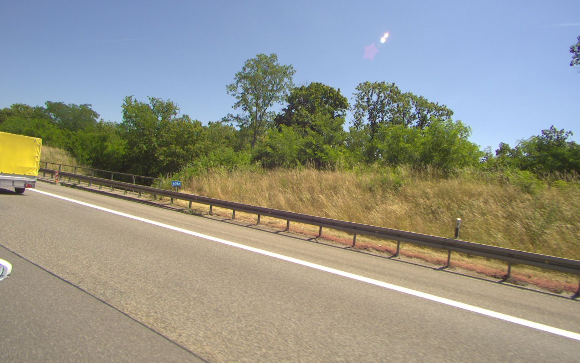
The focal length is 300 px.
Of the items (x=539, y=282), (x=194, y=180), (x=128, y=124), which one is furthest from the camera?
(x=128, y=124)

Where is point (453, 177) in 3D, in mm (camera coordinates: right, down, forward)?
(7722, -561, 14185)

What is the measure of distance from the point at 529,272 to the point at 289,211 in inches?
326

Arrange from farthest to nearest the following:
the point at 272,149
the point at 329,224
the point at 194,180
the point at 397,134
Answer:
the point at 272,149 → the point at 194,180 → the point at 397,134 → the point at 329,224

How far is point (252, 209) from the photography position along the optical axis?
11532mm

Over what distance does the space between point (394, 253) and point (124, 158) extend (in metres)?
35.1

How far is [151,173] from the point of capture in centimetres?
3274

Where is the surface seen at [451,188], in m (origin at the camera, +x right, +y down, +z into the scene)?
(6.59, -0.06, 12.27)

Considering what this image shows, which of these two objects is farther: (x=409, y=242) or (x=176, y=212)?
(x=176, y=212)

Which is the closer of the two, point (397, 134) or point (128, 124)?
point (397, 134)

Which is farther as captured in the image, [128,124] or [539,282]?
[128,124]

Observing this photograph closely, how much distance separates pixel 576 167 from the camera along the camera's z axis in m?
18.0

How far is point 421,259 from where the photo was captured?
8575 mm

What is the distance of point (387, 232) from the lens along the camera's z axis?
8867 millimetres

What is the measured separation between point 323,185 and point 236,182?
4.70 m

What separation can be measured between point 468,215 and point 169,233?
32.7 ft

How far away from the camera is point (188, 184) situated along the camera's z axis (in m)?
18.4

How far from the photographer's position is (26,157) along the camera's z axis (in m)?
10.7

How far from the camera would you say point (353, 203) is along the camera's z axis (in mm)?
12271

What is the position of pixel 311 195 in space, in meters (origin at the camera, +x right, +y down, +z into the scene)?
(0.95, 0.26, 14.15)

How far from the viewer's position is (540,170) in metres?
19.8

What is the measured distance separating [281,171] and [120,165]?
25353 millimetres

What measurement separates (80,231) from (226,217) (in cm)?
622
